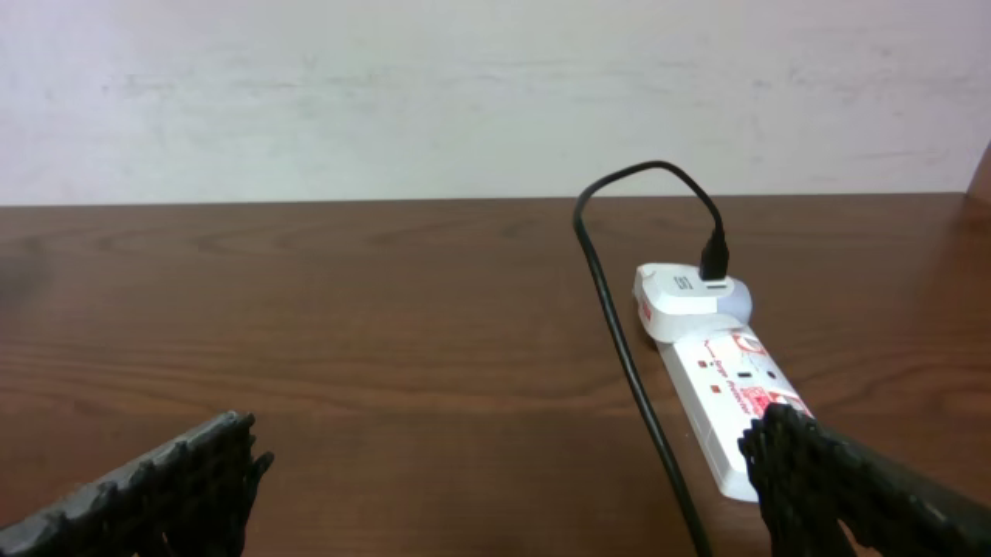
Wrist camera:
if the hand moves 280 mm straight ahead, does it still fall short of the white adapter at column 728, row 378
No.
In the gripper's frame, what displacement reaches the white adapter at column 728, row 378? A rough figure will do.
14 cm right, then 11 cm down, then 18 cm forward.
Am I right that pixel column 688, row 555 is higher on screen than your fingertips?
No.
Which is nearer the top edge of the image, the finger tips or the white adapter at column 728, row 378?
The white adapter at column 728, row 378.
